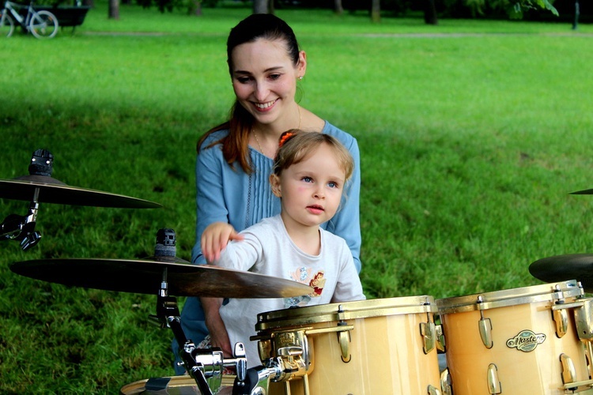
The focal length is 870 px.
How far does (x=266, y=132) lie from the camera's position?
362cm

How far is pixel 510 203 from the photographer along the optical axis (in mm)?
7457

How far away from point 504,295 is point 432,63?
14696 mm

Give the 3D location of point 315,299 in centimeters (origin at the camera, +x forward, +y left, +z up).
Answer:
(322, -7, -38)

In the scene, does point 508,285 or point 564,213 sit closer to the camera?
point 508,285

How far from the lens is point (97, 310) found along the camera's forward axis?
526 cm

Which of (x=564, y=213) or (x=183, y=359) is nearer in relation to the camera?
(x=183, y=359)

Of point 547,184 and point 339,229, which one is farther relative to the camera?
point 547,184

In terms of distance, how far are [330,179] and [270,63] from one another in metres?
0.57

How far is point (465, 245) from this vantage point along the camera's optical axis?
21.2 feet

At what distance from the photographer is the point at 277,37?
3.46 m

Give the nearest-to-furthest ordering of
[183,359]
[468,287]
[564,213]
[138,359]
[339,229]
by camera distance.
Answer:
[183,359]
[339,229]
[138,359]
[468,287]
[564,213]

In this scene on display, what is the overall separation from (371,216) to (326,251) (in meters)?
3.72

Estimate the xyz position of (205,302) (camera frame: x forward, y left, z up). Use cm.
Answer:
(332, 35, -40)

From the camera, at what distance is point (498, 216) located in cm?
712

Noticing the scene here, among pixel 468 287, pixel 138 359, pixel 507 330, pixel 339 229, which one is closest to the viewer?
pixel 507 330

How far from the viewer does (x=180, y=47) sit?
58.0 ft

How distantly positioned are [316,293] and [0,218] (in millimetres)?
3765

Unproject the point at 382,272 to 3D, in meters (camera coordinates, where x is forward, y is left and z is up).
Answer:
(6.02, -0.59, -0.52)

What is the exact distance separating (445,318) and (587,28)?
25119 millimetres

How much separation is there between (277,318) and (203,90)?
402 inches

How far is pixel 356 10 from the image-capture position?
37.3 m

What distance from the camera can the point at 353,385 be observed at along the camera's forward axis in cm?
262
